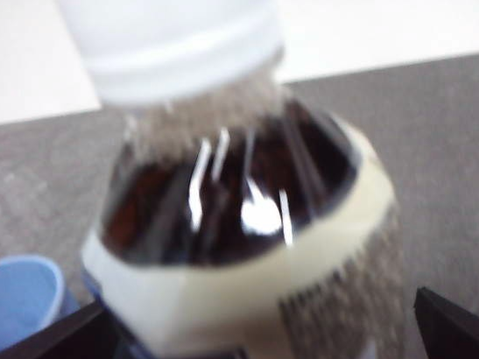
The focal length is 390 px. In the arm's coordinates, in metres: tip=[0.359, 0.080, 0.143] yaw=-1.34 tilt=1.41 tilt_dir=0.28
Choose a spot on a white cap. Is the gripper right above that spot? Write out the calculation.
White cap: at (151, 50)
Spot straight below the gripper: (272, 301)
Offset right in the picture ≈ -0.009 m
Offset up in the picture ≈ 0.012 m
Picture right, in the arm's axes = (cos(yaw), sin(yaw)) = (cos(-1.34), sin(-1.34)) = (0.229, -0.973)
Picture up, in the arm's axes = (-sin(yaw), cos(yaw)) = (0.973, 0.229)
Move = offset right × picture right + offset up × picture up = -0.009 × (0.229, -0.973) + 0.012 × (0.973, 0.229) = (0.010, 0.012) m
Goal = tip + move = (0.359, 0.080) + (0.010, 0.012) = (0.369, 0.092) m
Distance to move = √(0.010² + 0.012²) = 0.016 m
Lined up (within 0.02 m)? 0.016 < 0.02, so yes
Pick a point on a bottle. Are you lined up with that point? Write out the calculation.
Bottle: at (240, 252)
Spot straight below the gripper: (272, 301)
Offset right in the picture ≈ 0.004 m
Offset up in the picture ≈ -0.030 m (measured in the arm's xy plane; from this camera angle, the point appears above the landing spot)
Picture right, in the arm's axes = (cos(yaw), sin(yaw)) = (cos(-1.34), sin(-1.34)) = (0.229, -0.973)
Picture up, in the arm's axes = (-sin(yaw), cos(yaw)) = (0.973, 0.229)
Move = offset right × picture right + offset up × picture up = 0.004 × (0.229, -0.973) + (-0.030) × (0.973, 0.229) = (-0.028, -0.011) m
Goal = tip + move = (0.359, 0.080) + (-0.028, -0.011) = (0.331, 0.069) m
Distance to move = √((-0.028)² + (-0.011)²) = 0.030 m
Lined up (within 0.02 m)? 0.030 ≥ 0.02, so no
